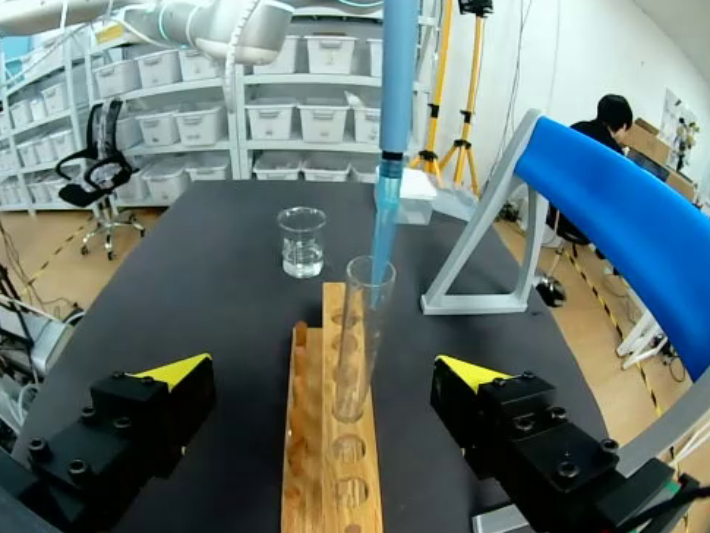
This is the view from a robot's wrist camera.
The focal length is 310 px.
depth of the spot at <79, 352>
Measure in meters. around 0.266 m
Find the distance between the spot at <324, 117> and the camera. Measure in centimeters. around 161.8 cm
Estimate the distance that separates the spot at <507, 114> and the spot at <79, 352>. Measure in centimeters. around 277.0 cm
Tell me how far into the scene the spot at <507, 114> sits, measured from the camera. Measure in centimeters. around 208.4 cm
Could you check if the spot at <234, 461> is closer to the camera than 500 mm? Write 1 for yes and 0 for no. 1
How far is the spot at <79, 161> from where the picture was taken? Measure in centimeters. around 157.6 cm
